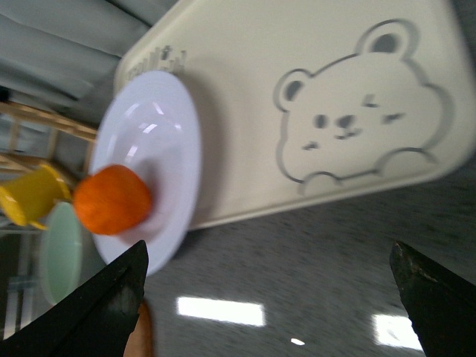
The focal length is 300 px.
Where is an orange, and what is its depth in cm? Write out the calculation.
Position in the image: (111, 200)
Opposite edges: (78, 219), (145, 183)
Apparent span = sqrt((145 - 78)^2 + (219 - 183)^2) = 76 px
Actual span ≈ 7.3 cm
Depth = focal length * actual span / apparent span = 300 * 7.3 / 76 = 28.8 cm
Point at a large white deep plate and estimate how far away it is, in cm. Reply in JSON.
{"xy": [149, 130], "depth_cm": 36.3}
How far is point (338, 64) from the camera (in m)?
0.205
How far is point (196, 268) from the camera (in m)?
0.285
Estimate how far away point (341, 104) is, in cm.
19.9
